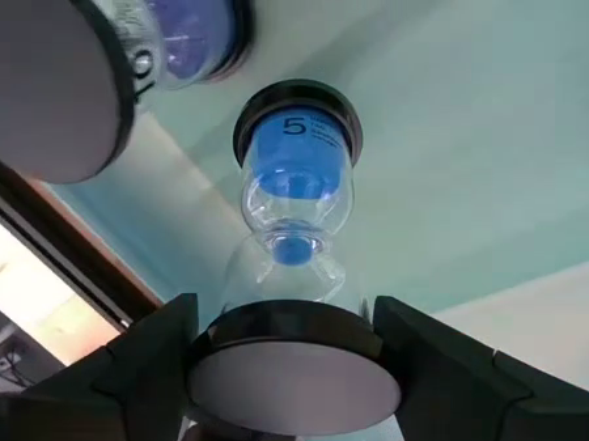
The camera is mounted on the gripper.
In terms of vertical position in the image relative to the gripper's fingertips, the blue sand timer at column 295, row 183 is further up.
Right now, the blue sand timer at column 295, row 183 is 38 mm from the gripper tips.
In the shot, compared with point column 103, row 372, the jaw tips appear higher.
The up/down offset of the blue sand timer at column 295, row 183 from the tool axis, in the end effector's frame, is 28 mm up.
